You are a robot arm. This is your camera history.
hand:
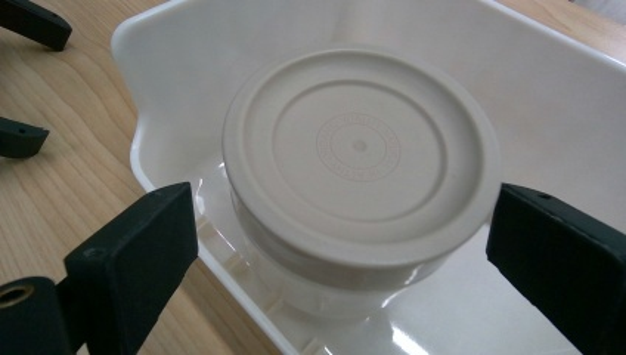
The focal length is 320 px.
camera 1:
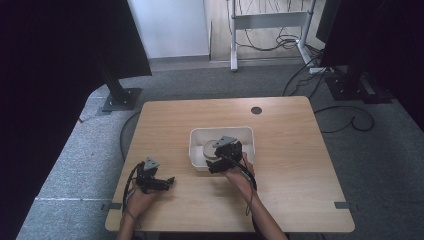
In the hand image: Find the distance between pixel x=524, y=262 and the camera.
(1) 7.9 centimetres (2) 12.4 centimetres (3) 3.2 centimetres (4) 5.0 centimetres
(1) 7.9 centimetres
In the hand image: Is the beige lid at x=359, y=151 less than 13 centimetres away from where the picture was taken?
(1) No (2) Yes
(2) Yes
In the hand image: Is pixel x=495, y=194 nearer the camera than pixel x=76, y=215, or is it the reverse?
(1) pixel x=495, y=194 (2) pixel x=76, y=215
(1) pixel x=495, y=194
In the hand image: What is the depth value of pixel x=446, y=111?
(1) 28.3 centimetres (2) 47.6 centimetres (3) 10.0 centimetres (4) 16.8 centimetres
(3) 10.0 centimetres
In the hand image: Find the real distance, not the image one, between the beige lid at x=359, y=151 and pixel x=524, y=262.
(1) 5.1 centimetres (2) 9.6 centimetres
(1) 5.1 centimetres
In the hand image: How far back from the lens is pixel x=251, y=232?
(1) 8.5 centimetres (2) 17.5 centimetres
(1) 8.5 centimetres
